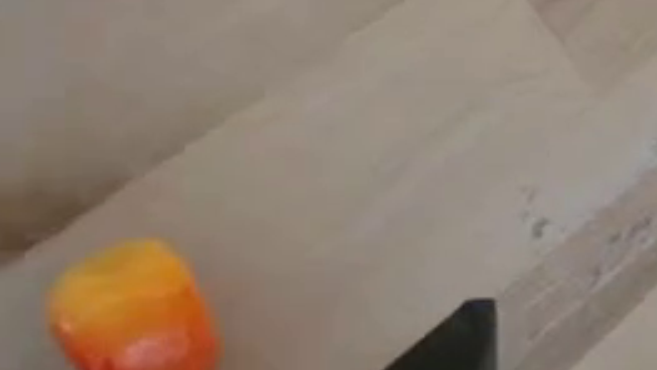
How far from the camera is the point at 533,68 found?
0.627ft

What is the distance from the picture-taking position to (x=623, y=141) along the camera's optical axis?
7.53 inches

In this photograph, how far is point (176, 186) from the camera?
0.583 feet

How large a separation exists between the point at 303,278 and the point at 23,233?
5.4cm

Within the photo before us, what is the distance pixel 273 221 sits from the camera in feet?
0.586

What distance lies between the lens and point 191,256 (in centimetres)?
17.6

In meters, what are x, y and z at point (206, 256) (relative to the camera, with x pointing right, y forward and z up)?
(-0.024, 0.176, -0.015)

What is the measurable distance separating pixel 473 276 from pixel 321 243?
35 millimetres

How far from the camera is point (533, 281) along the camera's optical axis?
0.183 metres

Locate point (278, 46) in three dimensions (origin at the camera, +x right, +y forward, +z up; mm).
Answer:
(-10, 184, 30)

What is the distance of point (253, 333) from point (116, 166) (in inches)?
1.73

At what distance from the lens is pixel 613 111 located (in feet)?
0.630

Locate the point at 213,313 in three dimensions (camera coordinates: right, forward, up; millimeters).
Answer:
(-22, 175, -27)

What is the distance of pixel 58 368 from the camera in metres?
0.170

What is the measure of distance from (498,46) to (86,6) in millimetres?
90

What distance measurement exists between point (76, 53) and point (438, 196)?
0.265 ft

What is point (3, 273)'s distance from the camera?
6.76 inches

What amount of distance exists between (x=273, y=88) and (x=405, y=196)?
0.122 ft
